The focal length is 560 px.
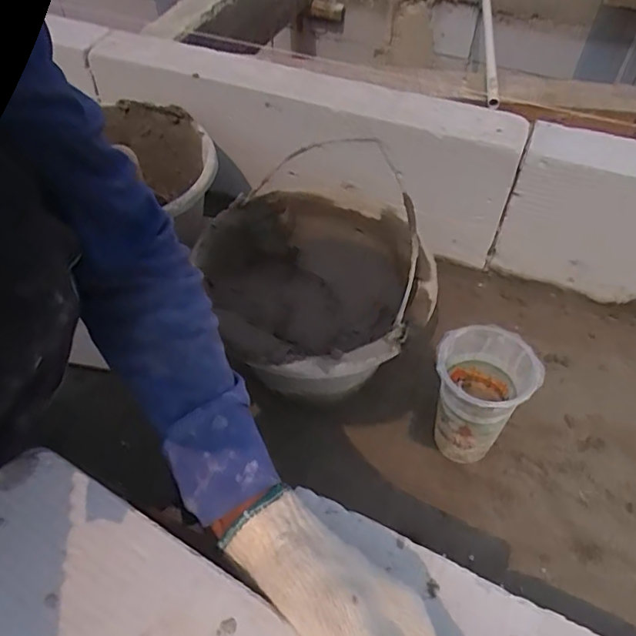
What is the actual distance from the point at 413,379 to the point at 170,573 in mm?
473

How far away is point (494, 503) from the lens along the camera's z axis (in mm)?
588

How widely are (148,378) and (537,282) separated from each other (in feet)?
1.81

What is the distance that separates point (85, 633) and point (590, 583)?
467mm

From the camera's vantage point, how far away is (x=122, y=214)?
344 millimetres

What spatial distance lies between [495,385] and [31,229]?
0.47 meters

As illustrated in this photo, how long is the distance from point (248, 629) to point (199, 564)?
0.05m

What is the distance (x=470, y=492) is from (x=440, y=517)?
45 millimetres

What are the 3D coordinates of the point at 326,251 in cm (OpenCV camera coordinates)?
(0.9, -7.8, 64.9)

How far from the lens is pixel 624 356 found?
70.3 centimetres

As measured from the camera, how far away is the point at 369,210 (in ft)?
2.07

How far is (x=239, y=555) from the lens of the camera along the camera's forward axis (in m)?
0.34

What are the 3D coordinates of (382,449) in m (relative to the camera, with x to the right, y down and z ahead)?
(0.072, 0.147, 0.626)

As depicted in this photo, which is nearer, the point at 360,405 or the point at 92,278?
the point at 92,278

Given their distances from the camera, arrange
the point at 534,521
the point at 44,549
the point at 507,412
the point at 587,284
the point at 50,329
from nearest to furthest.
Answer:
the point at 50,329 → the point at 44,549 → the point at 507,412 → the point at 534,521 → the point at 587,284

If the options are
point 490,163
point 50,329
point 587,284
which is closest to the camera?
point 50,329

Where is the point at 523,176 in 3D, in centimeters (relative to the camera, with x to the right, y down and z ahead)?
(23.7, -16.3, 64.2)

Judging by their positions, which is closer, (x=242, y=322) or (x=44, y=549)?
(x=44, y=549)

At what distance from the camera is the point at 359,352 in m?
0.51

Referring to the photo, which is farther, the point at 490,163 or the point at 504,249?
the point at 504,249

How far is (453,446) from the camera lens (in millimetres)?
590

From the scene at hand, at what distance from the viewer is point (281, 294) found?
60.3 centimetres

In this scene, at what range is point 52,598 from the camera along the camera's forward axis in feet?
1.05
